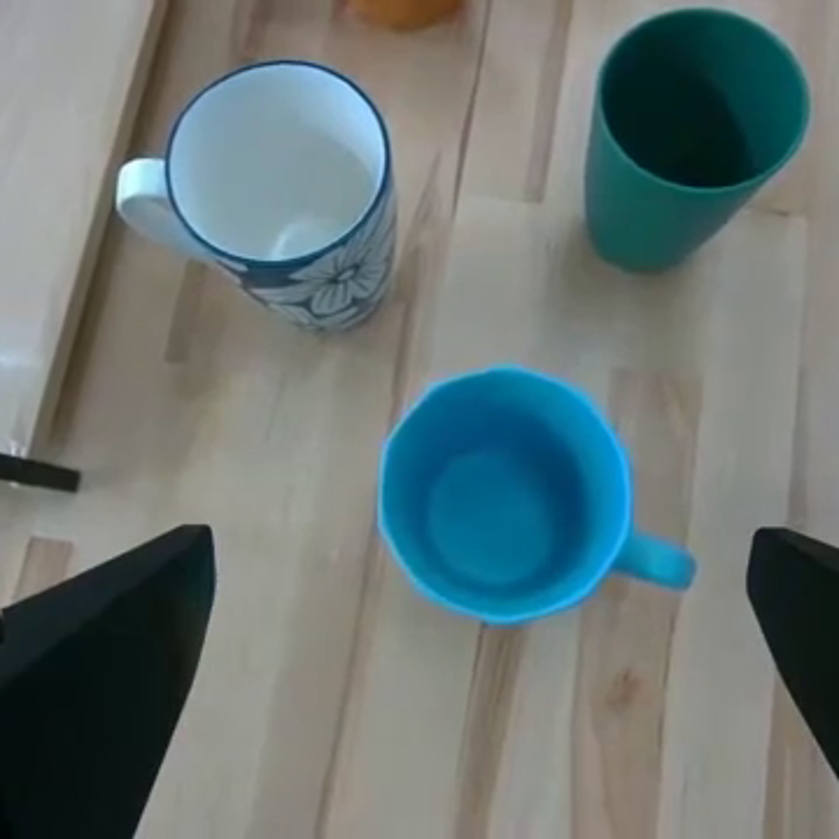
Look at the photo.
In a left-right flipped copy of this picture, which side would the blue mug near (506, 478) be on relative to the white mug near (266, 194), left or right?
=> left
If the photo is revealed on screen with an upward wipe, which of the blue mug near (506, 478) or the teal cup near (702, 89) shows up first?
=> the blue mug
Which horizontal direction in the image must a gripper holding the blue mug near (506, 478) go to deliver it to the teal cup, left or right?
=> right
A curtain drawn across the picture starting from the left side would cover which first, the teal cup or the white mug near (266, 194)?
=> the white mug
